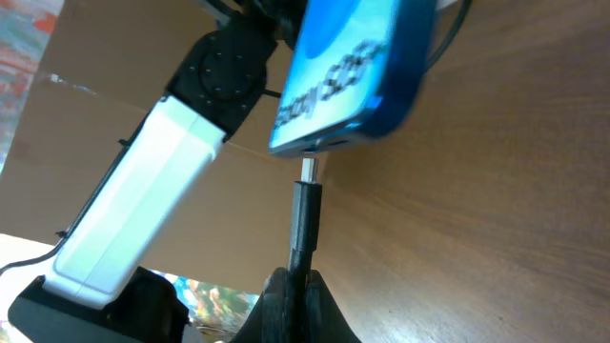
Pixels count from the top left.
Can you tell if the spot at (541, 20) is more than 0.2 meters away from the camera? Yes
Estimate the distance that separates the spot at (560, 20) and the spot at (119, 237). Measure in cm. 54.0 centimeters
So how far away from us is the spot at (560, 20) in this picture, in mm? 379 millimeters
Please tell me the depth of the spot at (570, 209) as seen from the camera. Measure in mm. 303 millimeters
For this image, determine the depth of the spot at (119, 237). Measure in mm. 243 millimeters
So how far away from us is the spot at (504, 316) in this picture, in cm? 32.6 centimeters
